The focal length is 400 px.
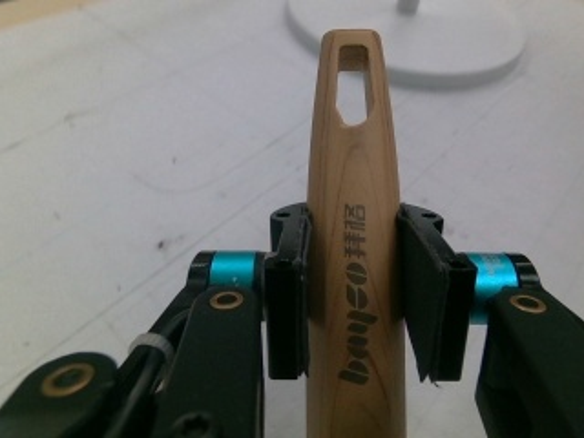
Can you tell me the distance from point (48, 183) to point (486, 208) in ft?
0.79

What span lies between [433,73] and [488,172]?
89mm

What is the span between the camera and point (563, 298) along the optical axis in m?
0.18

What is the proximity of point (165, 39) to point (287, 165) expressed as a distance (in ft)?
0.55

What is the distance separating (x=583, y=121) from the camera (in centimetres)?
27.3

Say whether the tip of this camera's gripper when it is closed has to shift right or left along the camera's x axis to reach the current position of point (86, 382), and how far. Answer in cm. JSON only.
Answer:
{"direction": "left", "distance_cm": 4.4}

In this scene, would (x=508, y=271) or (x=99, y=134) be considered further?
(x=99, y=134)

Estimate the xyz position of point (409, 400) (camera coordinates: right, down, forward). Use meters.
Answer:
(0.047, 0.073, 0.156)

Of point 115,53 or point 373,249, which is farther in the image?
point 115,53

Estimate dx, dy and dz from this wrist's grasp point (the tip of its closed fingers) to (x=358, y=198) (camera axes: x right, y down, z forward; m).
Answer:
(-0.002, -0.012, -0.028)

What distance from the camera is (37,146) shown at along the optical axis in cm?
23.6

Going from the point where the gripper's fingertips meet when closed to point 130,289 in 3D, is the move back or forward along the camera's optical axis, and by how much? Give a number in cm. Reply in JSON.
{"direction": "forward", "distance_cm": 7.0}

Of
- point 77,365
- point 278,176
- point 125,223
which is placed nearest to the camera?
point 77,365

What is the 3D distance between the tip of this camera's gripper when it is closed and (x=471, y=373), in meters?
0.10

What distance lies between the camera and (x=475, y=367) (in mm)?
164

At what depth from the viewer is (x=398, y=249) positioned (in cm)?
8.5

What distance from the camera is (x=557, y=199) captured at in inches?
8.85

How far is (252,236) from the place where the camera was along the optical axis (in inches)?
7.97

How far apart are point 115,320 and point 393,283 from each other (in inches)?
5.35

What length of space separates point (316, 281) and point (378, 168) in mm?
28

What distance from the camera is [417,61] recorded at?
0.948 feet

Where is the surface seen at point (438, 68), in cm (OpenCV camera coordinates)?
(10.8, -11.0, 28.3)

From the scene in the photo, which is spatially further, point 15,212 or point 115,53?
point 115,53

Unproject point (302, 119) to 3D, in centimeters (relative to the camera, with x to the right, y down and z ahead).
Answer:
(0.7, -6.5, 26.0)

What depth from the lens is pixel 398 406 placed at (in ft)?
0.26

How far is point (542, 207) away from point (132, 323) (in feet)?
0.74

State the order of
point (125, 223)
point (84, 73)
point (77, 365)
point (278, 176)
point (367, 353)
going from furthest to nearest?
point (84, 73)
point (278, 176)
point (125, 223)
point (367, 353)
point (77, 365)
